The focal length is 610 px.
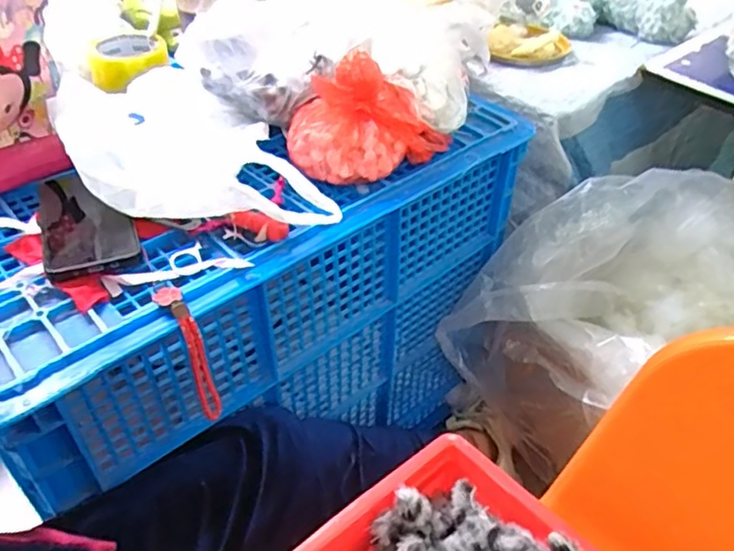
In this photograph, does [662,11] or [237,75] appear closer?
[237,75]

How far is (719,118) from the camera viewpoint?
108.7 cm

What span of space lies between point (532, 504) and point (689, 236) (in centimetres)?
49.7

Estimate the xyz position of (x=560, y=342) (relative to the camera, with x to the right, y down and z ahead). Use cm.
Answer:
(23.2, 8.0, 73.3)

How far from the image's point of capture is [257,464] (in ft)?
1.888

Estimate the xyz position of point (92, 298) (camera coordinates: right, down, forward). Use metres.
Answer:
(-0.229, 0.019, 0.511)

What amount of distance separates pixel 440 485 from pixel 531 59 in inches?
22.87

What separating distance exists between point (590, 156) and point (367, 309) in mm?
377

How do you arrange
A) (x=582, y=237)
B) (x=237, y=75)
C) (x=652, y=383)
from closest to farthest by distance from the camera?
(x=652, y=383)
(x=237, y=75)
(x=582, y=237)

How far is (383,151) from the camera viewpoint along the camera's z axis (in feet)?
2.054

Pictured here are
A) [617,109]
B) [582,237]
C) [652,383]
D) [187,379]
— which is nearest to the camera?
[652,383]

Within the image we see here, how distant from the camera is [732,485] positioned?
0.441m

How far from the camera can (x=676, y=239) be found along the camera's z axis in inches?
32.89

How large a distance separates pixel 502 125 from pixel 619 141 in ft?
0.814

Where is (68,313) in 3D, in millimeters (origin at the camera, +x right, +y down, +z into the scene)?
(-246, 31, 504)

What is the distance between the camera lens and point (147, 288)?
0.530 m

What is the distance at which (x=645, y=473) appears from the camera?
0.484 m

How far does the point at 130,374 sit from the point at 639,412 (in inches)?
16.22

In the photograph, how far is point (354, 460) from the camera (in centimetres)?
67.3

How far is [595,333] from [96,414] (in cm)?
56.2

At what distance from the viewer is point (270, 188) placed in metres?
0.632

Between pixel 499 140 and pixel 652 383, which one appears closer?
pixel 652 383
